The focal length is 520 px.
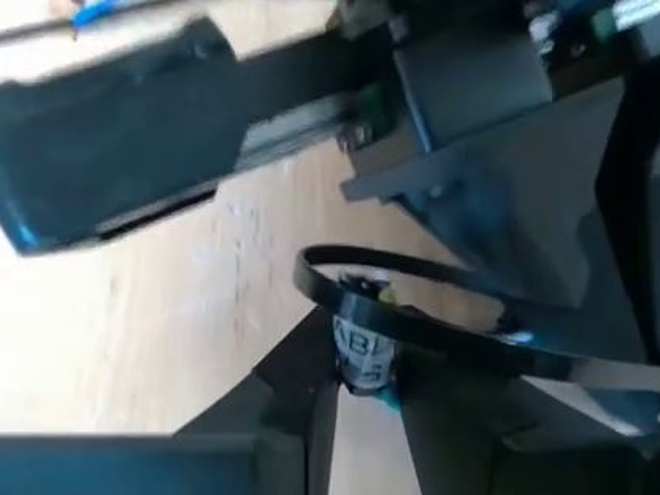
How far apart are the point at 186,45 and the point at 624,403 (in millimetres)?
113

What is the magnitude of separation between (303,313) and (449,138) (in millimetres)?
68

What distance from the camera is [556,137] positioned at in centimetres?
8.3

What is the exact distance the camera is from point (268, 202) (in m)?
0.149

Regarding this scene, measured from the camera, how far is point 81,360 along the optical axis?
0.129m

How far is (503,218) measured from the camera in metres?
0.097

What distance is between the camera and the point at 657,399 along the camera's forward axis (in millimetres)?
110

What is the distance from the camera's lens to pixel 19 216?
6.1 cm

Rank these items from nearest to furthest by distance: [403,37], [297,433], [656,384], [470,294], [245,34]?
[297,433] → [403,37] → [656,384] → [470,294] → [245,34]

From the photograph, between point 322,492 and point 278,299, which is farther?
point 278,299

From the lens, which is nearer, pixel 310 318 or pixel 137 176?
pixel 137 176

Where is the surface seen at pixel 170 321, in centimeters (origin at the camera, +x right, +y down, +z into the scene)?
(-4.2, 1.9, 13.3)

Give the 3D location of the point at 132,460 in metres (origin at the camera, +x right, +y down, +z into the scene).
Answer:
(-0.013, 0.014, 0.033)

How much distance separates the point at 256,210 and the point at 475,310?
6.6 centimetres

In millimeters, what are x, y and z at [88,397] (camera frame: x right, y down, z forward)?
(-60, 37, 125)

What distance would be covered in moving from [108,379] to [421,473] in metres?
0.081

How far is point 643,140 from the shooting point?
100mm

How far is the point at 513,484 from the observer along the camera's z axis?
56 millimetres

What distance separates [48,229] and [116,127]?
15mm

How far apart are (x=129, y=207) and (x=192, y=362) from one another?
0.073m

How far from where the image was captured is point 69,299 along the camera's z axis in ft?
0.451

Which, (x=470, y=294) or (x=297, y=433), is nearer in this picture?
(x=297, y=433)

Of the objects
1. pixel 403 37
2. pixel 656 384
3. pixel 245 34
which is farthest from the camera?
pixel 245 34
